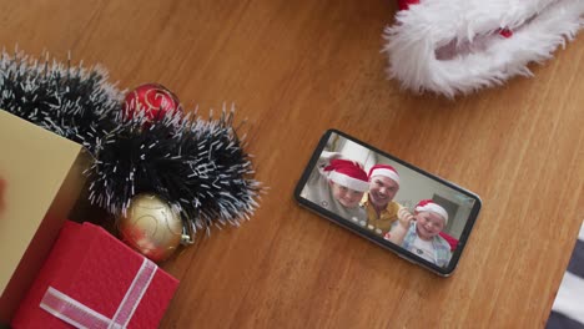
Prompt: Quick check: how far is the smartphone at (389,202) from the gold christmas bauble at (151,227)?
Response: Approx. 8.7in

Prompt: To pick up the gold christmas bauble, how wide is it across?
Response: Approx. 2.3in

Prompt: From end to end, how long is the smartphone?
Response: Approx. 6.4in

